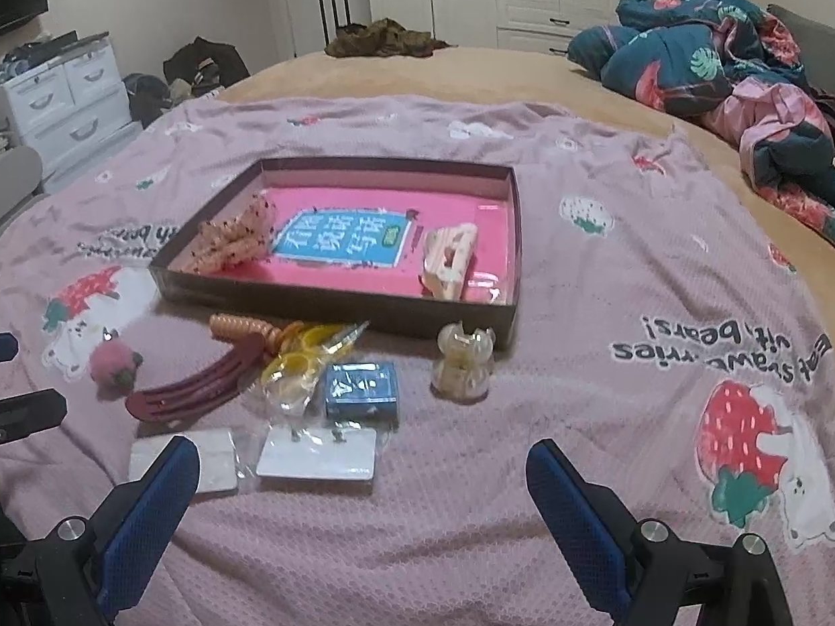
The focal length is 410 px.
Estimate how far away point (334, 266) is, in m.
0.356
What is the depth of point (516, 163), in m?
0.459
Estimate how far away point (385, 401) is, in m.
0.232
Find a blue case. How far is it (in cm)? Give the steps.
Pixel: (360, 393)
Endpoints: (324, 392), (397, 392)
Size in pixels = 397 - 324 = 73 px
True size ≈ 4.2 cm
Depth = focal length · true size / size in pixels = 410 · 4.2 / 73 = 23.6 cm
